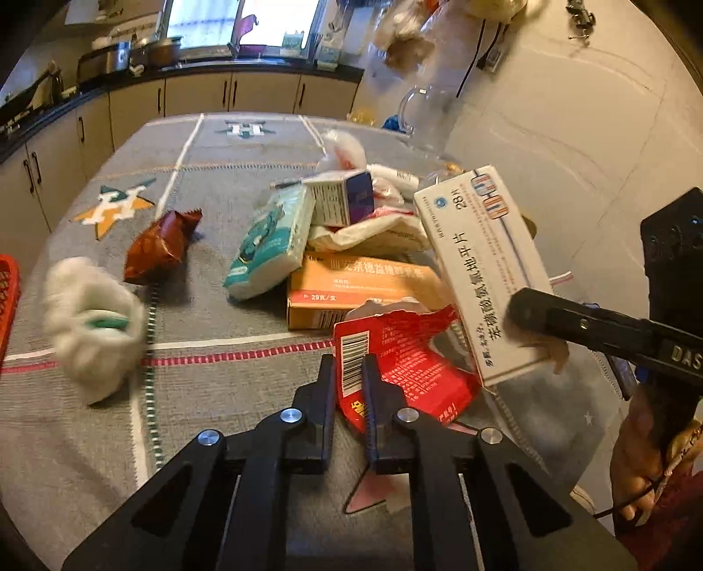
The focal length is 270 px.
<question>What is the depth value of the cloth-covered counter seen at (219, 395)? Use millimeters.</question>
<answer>114 mm</answer>
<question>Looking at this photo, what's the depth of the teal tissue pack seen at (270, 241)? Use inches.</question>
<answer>5 in</answer>
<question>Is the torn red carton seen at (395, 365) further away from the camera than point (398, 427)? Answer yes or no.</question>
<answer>yes</answer>
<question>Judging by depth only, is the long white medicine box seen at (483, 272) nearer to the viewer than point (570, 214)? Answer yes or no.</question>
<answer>yes</answer>
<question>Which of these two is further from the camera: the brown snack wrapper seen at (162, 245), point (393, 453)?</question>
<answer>the brown snack wrapper seen at (162, 245)</answer>
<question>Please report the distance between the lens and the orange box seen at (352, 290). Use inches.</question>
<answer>6 in</answer>
